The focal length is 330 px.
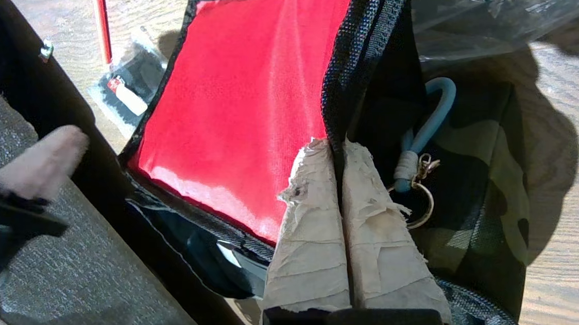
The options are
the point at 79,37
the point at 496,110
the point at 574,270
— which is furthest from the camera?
the point at 79,37

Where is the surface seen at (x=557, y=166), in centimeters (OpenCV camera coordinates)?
(22.5, 0.4, 26.3)

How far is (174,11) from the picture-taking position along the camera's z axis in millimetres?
372

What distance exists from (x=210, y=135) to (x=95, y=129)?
21.92 inches

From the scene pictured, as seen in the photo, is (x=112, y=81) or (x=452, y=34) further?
(x=112, y=81)

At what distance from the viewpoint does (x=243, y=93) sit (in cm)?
23.0

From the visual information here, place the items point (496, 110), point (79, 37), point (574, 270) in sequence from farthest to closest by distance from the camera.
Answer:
point (79, 37) → point (574, 270) → point (496, 110)

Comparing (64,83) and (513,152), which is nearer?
(513,152)

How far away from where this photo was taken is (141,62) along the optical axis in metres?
0.462

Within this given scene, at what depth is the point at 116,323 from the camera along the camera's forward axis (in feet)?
2.348

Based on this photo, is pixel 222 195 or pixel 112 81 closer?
pixel 222 195

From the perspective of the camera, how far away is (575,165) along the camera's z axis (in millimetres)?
255

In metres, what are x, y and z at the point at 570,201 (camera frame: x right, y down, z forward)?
(0.245, 0.034, 0.272)

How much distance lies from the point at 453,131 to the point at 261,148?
12.6 cm

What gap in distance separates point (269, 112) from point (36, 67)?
0.623m

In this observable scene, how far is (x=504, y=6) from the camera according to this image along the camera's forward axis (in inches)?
9.04

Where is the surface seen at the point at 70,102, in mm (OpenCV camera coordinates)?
(-416, -114, 652)

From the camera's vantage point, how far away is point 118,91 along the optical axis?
20.54 inches

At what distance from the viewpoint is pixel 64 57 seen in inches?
22.35

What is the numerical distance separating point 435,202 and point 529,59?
0.142m

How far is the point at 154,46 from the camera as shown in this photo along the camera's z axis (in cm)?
42.7

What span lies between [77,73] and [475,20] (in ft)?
1.971

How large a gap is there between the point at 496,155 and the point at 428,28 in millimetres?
125
